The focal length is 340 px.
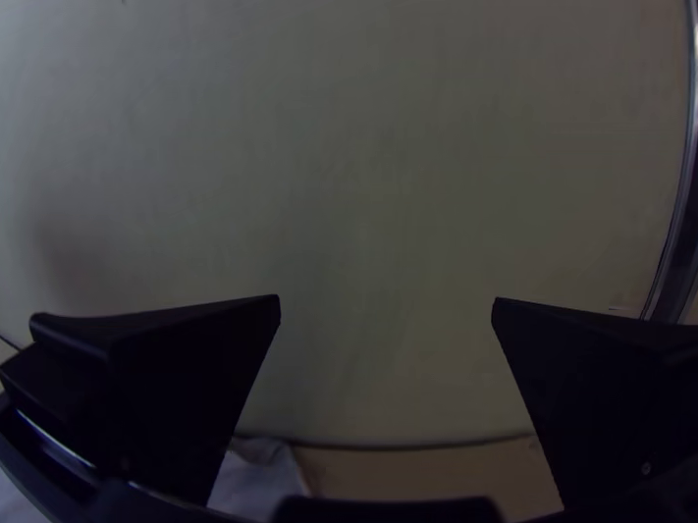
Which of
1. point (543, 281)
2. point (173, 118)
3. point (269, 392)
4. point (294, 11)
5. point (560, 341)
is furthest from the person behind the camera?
point (269, 392)

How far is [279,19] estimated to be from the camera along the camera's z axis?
22.2 cm

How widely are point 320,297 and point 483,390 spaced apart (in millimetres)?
233

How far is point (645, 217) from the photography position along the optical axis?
0.877 feet

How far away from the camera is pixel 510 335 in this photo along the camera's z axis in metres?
0.09

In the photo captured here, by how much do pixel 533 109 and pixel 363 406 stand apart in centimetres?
37.5

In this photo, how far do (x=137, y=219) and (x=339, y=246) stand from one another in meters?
0.22

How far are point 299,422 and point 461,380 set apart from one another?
0.22 meters

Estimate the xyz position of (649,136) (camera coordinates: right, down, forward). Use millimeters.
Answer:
(313, -121, 230)

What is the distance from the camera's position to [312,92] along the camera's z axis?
0.813ft

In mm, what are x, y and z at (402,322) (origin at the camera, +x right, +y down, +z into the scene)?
(53, 62, 334)

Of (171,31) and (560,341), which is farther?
(171,31)

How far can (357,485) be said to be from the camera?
1.170 ft

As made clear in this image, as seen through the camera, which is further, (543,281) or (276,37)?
(543,281)

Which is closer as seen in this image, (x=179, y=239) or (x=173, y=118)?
(x=173, y=118)

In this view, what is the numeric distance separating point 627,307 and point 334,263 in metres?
0.37

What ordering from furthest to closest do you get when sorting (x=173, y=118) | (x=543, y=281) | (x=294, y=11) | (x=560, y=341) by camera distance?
1. (x=543, y=281)
2. (x=173, y=118)
3. (x=294, y=11)
4. (x=560, y=341)

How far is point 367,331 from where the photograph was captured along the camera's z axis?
1.119 ft

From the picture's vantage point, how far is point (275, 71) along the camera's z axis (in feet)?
0.79

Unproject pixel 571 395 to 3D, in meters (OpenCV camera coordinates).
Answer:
(0.049, 0.033, 0.060)

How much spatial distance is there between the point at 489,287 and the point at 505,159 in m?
0.13

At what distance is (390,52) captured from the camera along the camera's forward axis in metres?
0.23

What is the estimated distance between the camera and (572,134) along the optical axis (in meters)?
0.24
